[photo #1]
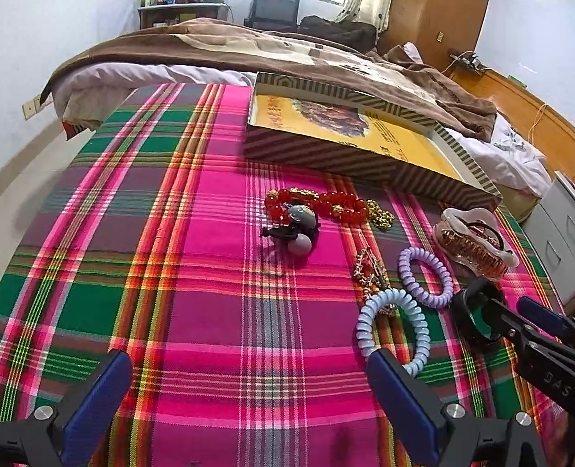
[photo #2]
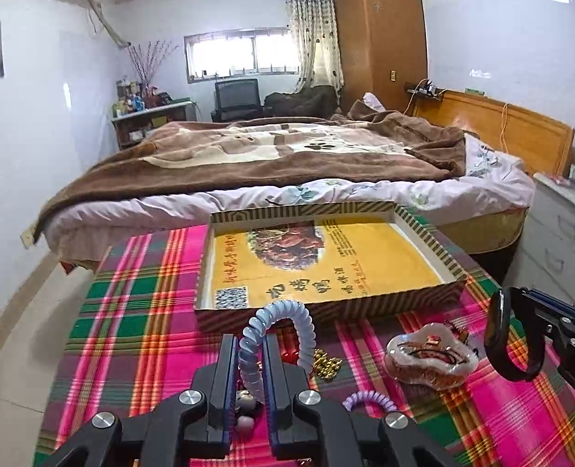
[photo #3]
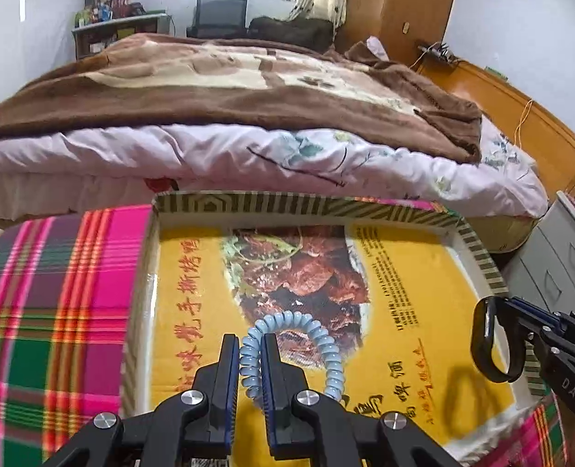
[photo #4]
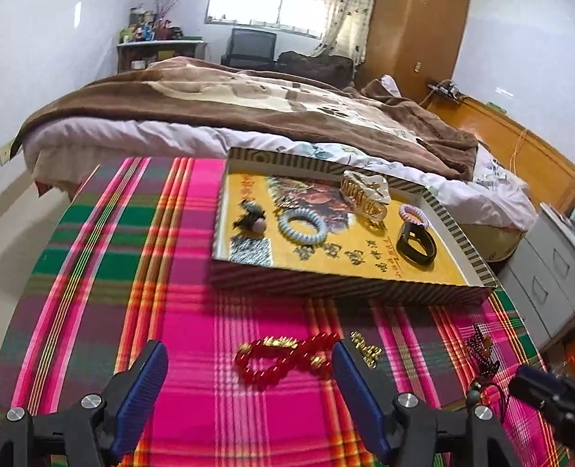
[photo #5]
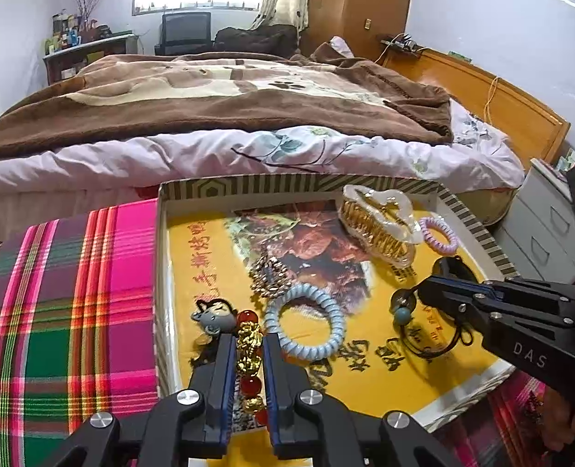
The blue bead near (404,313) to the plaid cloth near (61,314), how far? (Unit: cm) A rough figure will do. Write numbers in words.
twenty-four centimetres
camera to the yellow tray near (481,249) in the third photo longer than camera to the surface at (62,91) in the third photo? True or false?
false
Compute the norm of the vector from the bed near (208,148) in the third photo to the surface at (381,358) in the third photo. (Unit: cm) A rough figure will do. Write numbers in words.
forty-two centimetres
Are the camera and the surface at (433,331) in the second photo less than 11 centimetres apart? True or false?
false
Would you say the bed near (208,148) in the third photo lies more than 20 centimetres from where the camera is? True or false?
true
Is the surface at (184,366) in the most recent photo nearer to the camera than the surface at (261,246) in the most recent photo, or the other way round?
the surface at (184,366) in the most recent photo
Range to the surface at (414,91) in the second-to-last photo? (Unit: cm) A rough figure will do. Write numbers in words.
one hundred ninety-one centimetres
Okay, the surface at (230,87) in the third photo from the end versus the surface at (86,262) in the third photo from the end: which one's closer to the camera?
the surface at (86,262) in the third photo from the end
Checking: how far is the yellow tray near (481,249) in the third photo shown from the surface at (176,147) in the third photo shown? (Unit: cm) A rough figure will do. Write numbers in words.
forty-eight centimetres
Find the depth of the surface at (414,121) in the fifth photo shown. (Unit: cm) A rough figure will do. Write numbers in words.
ninety-four centimetres
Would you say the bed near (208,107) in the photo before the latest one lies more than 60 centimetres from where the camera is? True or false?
true
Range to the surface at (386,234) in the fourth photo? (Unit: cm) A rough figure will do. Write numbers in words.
thirty-five centimetres
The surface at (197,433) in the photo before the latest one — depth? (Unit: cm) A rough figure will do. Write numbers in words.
thirteen centimetres
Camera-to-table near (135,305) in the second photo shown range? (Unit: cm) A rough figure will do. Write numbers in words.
thirty-one centimetres
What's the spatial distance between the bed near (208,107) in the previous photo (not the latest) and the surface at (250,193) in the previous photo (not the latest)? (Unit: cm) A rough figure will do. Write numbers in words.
fifty-six centimetres
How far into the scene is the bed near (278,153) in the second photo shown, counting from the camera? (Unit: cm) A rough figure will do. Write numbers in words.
one hundred ten centimetres
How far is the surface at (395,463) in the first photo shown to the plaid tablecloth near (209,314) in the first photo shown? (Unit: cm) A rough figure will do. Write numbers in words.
thirteen centimetres
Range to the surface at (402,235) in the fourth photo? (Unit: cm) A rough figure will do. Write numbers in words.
thirty-two centimetres
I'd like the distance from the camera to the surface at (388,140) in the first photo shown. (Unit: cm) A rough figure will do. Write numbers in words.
thirty-seven centimetres
